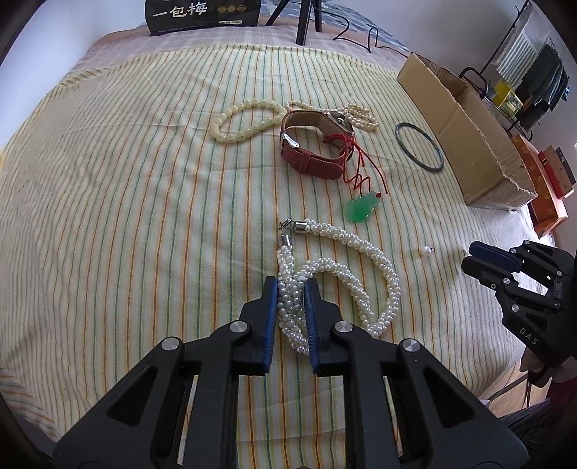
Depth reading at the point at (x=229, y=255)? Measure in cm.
12.7
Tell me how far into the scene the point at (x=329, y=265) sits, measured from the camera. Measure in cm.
13.0
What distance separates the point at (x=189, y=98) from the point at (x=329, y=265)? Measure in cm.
19.6
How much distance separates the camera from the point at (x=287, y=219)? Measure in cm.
14.0
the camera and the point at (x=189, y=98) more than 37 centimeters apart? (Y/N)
N
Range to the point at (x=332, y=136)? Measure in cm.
16.4
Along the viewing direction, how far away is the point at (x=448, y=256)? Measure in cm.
15.8
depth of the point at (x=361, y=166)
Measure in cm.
17.4
